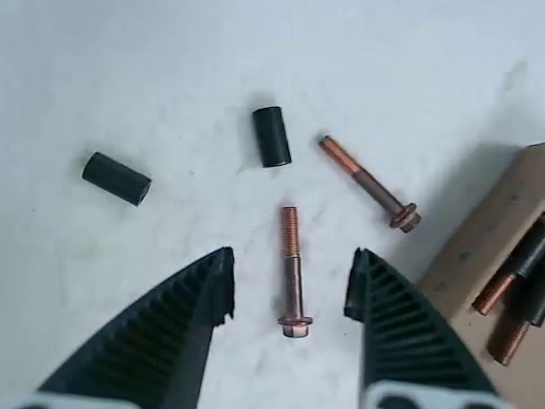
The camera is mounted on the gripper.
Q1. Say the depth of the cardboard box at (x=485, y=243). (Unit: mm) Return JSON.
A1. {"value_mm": 263}

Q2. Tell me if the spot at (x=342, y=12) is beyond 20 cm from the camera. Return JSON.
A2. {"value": true}

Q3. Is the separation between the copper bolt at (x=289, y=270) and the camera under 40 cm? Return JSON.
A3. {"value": true}

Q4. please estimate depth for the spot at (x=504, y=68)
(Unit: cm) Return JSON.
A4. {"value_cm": 30.3}

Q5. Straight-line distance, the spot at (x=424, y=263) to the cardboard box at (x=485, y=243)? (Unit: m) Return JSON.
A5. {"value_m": 0.042}

